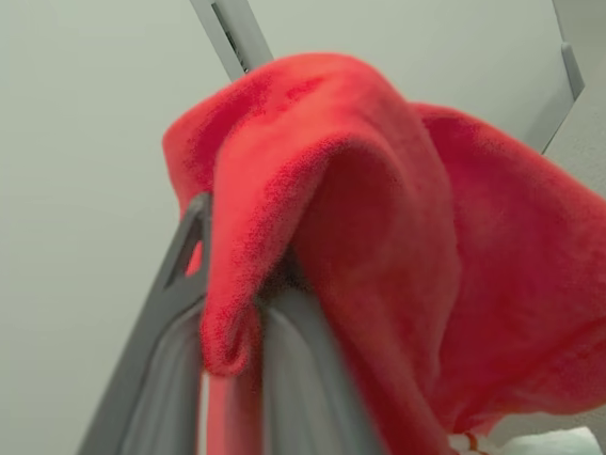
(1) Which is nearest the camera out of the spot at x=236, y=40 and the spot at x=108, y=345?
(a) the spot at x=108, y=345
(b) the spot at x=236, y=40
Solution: a
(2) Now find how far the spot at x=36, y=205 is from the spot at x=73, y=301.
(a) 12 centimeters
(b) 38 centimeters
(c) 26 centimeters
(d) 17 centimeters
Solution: a
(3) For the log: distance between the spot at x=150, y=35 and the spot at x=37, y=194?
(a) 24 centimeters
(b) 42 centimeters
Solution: a
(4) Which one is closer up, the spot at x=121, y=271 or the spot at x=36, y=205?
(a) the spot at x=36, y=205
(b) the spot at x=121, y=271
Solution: a
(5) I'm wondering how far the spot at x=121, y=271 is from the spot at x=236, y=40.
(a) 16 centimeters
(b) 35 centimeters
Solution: b
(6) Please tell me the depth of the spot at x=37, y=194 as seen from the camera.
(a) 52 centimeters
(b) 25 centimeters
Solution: a
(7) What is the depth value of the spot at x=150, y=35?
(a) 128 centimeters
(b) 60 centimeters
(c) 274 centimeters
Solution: b
